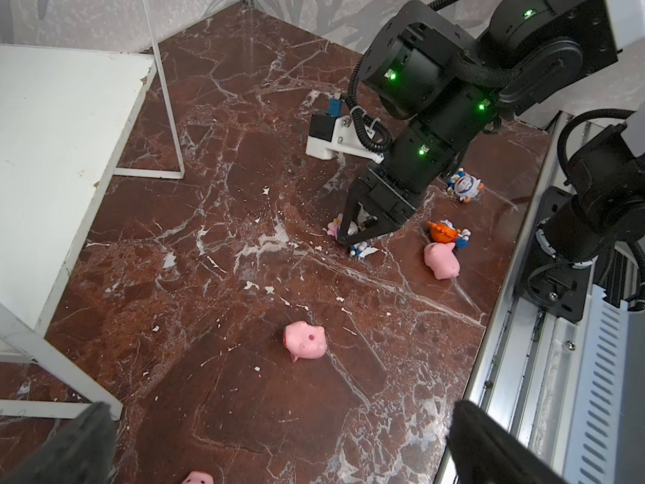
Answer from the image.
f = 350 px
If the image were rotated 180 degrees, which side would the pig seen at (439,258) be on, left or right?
left
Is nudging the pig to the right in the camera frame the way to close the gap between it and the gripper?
no
